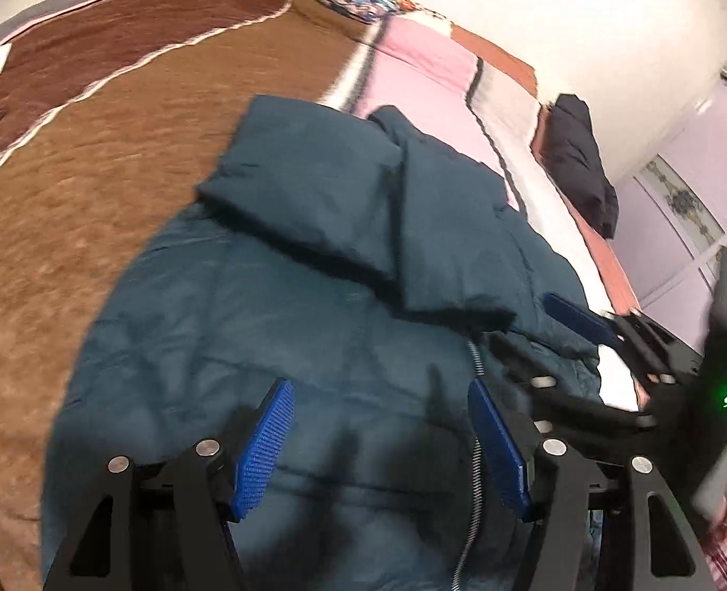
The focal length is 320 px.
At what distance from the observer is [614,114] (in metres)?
1.224

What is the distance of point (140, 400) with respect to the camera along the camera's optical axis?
12.1 cm

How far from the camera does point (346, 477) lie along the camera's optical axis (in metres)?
0.145

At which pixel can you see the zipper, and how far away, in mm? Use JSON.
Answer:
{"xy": [477, 478], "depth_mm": 190}

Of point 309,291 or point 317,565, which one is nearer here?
point 317,565

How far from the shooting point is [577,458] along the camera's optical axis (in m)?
0.062

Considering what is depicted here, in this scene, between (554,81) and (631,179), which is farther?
(631,179)

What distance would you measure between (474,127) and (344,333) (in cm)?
79.6

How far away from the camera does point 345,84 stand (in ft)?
1.623

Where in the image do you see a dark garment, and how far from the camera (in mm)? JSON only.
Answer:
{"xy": [583, 165], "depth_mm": 908}

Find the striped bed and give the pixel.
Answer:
(95, 180)

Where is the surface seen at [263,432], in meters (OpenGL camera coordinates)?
(-0.029, -0.039, -0.085)

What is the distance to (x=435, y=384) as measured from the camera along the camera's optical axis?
0.208 metres

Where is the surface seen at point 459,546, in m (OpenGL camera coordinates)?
(0.062, -0.167, -0.162)

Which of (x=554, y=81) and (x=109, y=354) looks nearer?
(x=109, y=354)

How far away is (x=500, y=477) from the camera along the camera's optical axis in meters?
0.074

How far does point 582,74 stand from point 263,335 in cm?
191.6

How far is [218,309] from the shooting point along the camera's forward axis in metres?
0.164

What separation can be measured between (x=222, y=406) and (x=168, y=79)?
0.402 m

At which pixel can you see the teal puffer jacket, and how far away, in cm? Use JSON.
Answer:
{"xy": [289, 296], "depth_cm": 19.2}

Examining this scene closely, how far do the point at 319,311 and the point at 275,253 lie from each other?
1.91 inches
